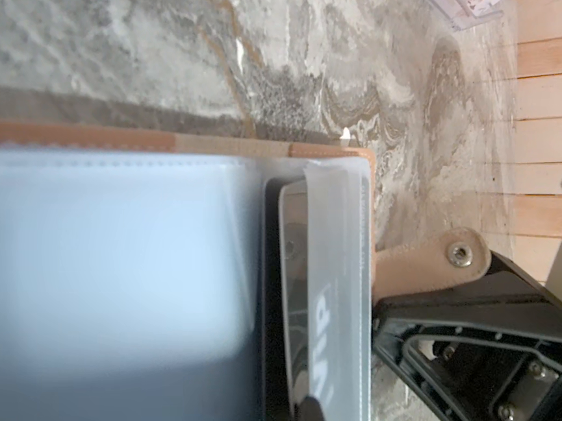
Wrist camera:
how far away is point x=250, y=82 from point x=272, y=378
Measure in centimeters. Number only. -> 6.7
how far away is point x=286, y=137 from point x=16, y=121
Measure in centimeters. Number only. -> 7.4
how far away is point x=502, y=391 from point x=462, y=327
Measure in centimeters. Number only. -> 3.4
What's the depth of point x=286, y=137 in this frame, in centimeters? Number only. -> 12.7
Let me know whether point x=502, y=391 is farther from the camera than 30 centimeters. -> no
